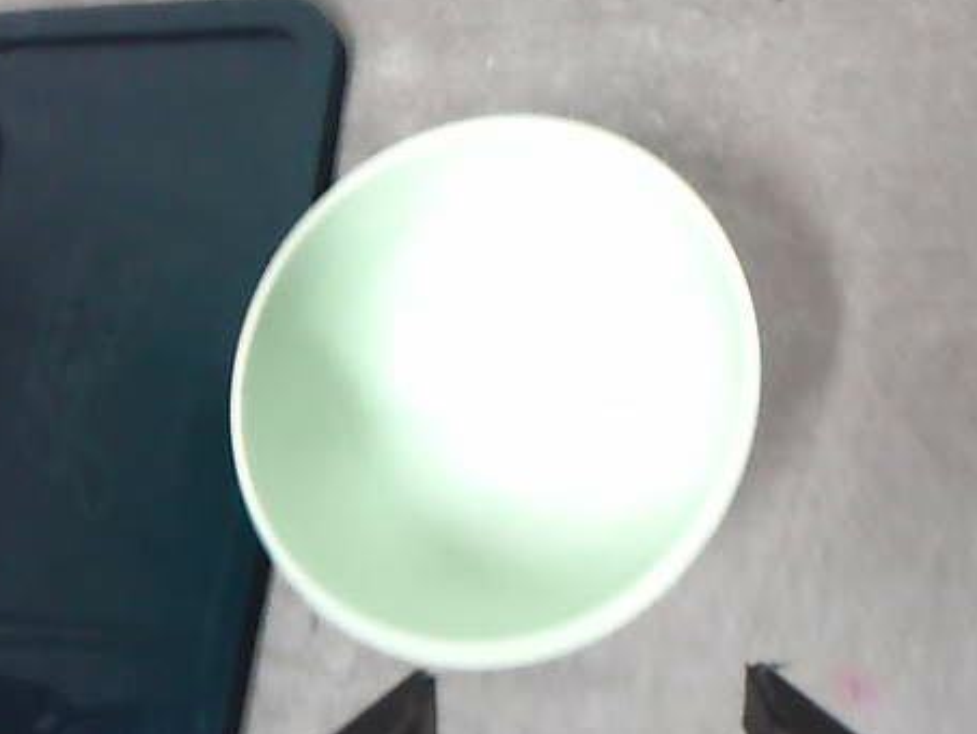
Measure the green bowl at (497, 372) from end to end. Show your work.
True size ≈ 14.2 cm
Endpoints: (494, 117), (494, 665)
Apparent size = 665 - 117 = 548 px
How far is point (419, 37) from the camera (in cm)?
32.8
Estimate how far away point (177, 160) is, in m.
0.33
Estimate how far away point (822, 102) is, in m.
0.29
